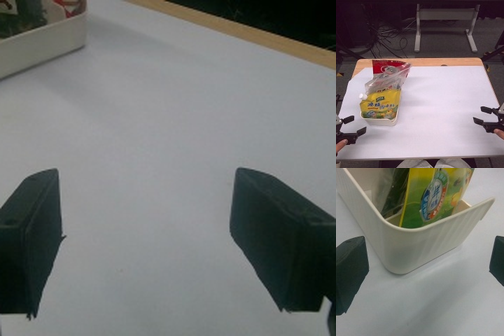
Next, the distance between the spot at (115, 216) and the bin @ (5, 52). 0.255 m
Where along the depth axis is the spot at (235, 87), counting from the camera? 0.380 m
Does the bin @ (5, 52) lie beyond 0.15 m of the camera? yes
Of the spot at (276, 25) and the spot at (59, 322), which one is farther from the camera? the spot at (276, 25)
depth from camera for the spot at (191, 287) 0.210 m
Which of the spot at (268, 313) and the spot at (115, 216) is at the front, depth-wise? the spot at (268, 313)
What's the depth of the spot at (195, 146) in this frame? 0.305 m
